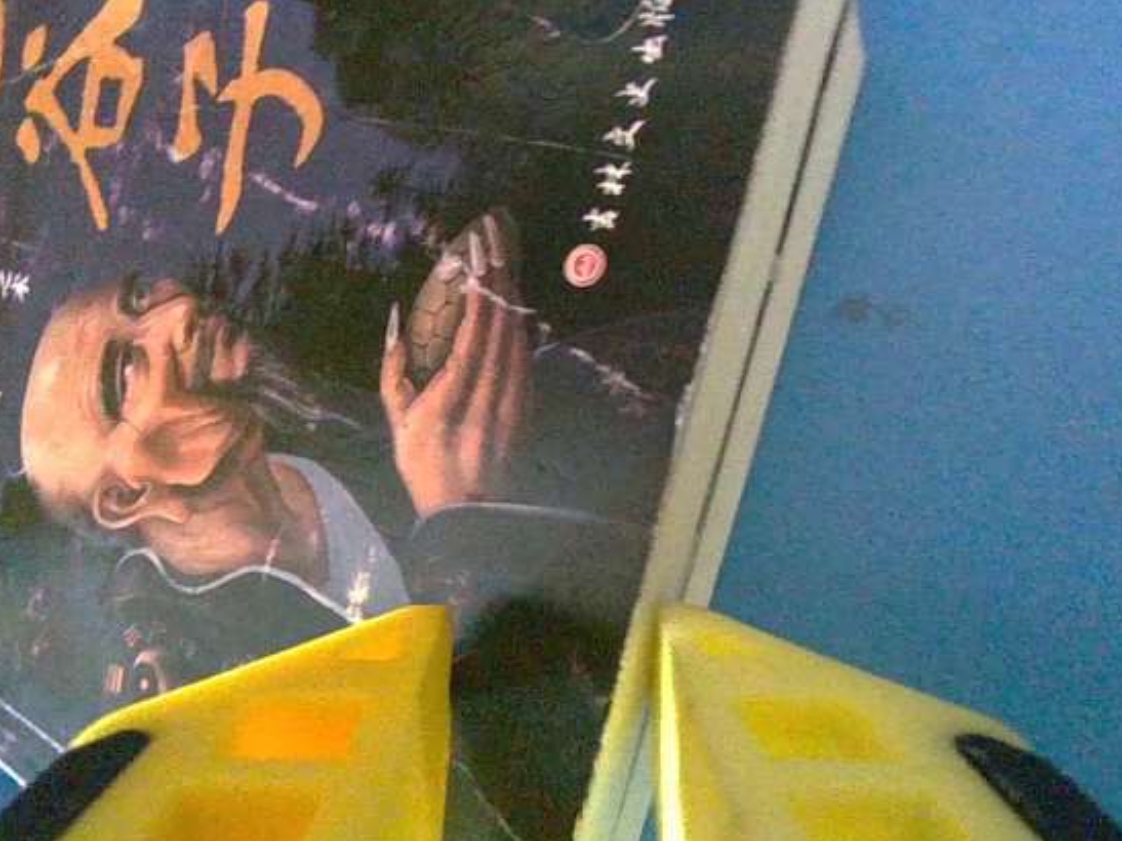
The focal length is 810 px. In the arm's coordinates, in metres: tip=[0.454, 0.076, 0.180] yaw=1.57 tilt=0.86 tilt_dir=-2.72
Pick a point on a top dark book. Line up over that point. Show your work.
Top dark book: at (341, 236)
Going straight down, the gripper lands at: (550, 647)
Gap right in the image ≈ -0.027 m
Gap up in the image ≈ 0.053 m
Image right, in the arm's axes = (cos(yaw), sin(yaw)) = (cos(1.57), sin(1.57)) = (0.001, 1.000)
Image up, in the arm's axes = (-sin(yaw), cos(yaw)) = (-1.000, 0.001)
Move = gap right × image right + gap up × image up = -0.027 × (0.001, 1.000) + 0.053 × (-1.000, 0.001) = (-0.053, -0.027) m
New position = tip + move = (0.454, 0.076) + (-0.053, -0.027) = (0.401, 0.049) m
Distance to move = √((-0.053)² + (-0.027)²) = 0.059 m
Lined up to begin with (within 0.02 m)? 0.059 ≥ 0.02, so no
